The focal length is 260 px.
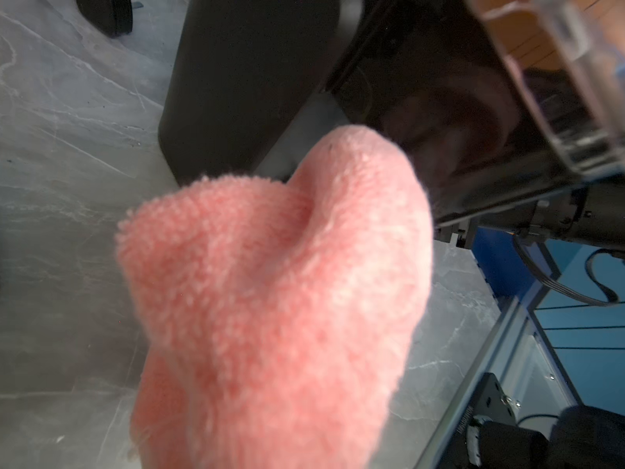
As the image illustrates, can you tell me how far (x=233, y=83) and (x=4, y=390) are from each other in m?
0.205

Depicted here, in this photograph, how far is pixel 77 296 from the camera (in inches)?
6.23

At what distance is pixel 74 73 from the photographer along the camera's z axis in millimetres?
195

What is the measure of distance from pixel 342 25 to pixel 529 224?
0.229 metres

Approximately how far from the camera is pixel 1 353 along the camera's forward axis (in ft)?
0.429

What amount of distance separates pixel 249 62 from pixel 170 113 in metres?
0.101

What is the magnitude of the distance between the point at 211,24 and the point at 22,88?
16.8 centimetres

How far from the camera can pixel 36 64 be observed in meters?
0.180

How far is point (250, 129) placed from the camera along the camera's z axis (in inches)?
5.60

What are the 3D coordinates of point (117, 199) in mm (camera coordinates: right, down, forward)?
(-154, -26, 189)

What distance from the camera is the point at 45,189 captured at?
163mm

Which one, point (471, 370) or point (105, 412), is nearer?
point (105, 412)

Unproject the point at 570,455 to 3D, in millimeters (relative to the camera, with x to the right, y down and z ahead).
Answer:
(231, 187, 271)

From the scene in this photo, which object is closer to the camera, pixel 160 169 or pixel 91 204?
pixel 91 204

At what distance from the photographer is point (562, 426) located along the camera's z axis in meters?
0.291

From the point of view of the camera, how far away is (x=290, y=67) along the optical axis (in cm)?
11.3

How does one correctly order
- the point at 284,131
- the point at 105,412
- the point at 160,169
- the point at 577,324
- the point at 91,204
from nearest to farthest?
1. the point at 284,131
2. the point at 105,412
3. the point at 91,204
4. the point at 160,169
5. the point at 577,324
